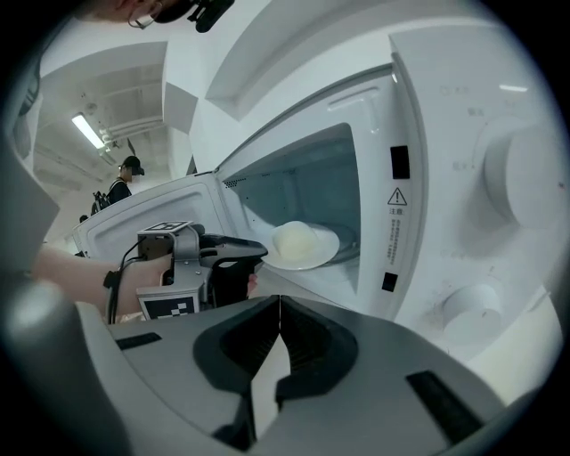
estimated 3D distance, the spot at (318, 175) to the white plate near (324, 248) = 23.8 centimeters
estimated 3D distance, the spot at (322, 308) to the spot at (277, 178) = 37.8 centimeters
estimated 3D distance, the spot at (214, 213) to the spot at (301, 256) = 21.4 centimeters
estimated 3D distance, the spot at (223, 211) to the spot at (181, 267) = 19.8 centimeters
